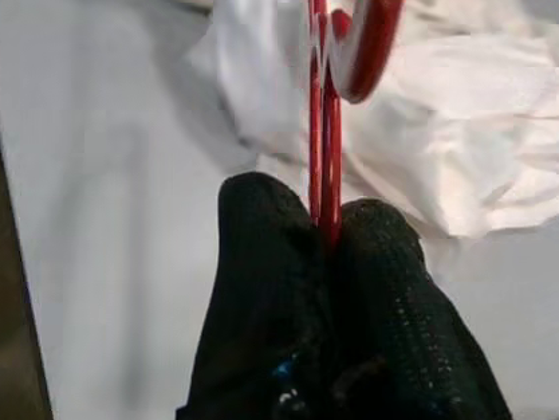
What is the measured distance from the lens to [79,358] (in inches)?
8.31

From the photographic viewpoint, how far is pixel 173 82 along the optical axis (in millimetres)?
305

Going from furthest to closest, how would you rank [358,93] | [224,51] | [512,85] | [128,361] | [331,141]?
[512,85] → [224,51] → [128,361] → [331,141] → [358,93]

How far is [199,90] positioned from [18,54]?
98 millimetres

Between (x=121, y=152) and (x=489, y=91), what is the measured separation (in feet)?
0.799

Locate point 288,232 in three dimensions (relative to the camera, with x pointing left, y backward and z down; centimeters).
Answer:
(-0.1, -7.4, 0.3)

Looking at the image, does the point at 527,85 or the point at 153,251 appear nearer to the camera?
the point at 153,251

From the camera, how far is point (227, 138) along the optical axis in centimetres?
29.3

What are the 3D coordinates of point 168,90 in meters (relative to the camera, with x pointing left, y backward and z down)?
(0.062, -0.300, -0.067)

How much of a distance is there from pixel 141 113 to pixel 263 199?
0.222m

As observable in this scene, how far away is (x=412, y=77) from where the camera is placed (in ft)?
1.102

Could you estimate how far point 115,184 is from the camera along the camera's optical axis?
25.7cm

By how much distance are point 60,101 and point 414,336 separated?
0.257 m

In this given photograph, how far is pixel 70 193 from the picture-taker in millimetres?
247

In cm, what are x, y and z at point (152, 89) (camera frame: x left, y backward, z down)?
(7.1, -29.7, -6.7)

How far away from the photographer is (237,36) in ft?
0.892

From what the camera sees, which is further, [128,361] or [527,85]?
[527,85]

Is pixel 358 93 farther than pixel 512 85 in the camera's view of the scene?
No

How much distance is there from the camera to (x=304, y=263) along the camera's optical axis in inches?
2.74

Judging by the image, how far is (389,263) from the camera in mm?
73

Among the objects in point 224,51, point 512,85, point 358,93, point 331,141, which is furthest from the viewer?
point 512,85

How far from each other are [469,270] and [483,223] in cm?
2.9

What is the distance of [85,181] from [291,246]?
20.4 cm
